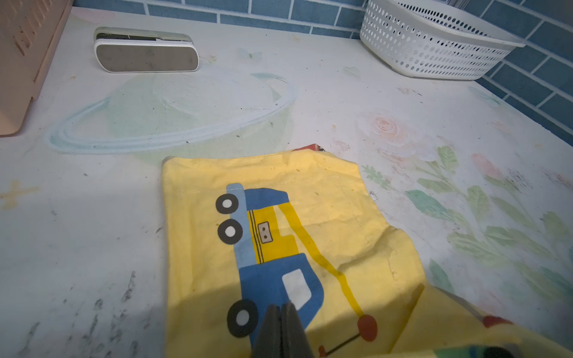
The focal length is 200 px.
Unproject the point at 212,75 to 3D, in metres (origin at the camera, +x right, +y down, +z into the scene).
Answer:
(-0.091, -0.144, 0.267)

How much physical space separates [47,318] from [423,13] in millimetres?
832

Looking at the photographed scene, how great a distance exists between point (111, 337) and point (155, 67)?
260 mm

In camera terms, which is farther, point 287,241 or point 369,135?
point 369,135

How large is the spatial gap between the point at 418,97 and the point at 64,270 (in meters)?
0.508

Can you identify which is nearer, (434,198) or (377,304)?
(377,304)

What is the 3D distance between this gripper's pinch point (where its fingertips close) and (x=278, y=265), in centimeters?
4.2

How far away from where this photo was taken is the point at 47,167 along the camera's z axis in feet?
0.499

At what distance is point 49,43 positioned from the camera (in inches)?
8.79

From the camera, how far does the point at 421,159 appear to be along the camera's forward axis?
0.257 meters

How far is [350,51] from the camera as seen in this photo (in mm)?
434

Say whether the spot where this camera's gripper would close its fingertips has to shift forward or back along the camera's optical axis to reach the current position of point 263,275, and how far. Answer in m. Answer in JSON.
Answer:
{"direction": "forward", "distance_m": 0.036}

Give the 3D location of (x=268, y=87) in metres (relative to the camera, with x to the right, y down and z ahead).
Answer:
(-0.017, -0.135, 0.279)

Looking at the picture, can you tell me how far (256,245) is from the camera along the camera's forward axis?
14.3 cm

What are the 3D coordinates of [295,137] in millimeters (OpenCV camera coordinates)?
(17, -58, 229)

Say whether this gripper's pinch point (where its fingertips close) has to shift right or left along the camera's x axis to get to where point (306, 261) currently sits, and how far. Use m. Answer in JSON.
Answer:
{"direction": "right", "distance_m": 0.019}

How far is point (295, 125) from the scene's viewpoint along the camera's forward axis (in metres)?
0.243

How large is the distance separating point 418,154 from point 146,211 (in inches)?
12.16

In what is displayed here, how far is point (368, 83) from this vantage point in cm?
36.0

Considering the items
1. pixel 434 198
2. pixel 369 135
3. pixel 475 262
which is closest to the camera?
pixel 475 262

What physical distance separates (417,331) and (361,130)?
210 millimetres

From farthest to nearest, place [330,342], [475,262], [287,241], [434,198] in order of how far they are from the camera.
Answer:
[434,198] > [475,262] > [287,241] > [330,342]

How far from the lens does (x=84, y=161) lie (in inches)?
6.33

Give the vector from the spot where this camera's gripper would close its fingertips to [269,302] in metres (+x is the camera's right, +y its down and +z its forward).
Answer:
(-0.007, 0.014, 0.028)

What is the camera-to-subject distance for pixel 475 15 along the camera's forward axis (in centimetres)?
52.3
